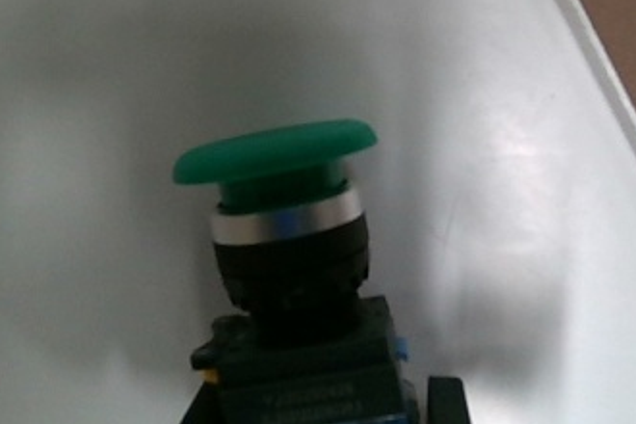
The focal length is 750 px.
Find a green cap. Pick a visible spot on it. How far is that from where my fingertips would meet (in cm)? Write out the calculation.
Where the fingertips would meet: at (339, 421), depth ≈ 16.4 cm
Green cap: at (282, 166), depth ≈ 13.2 cm
Forward = object depth − fingertip depth = 13.2 − 16.4 = -3.2 cm
Right of the fingertips ≈ -0.8 cm
Down from the fingertips ≈ -5.7 cm
Total distance = √(forward² + right² + down²) = √((-3.2)² + (-0.8)² + (-5.7)²) = 6.6 cm
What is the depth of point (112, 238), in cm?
18.2
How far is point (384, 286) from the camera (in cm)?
20.0
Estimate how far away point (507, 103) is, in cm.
20.0
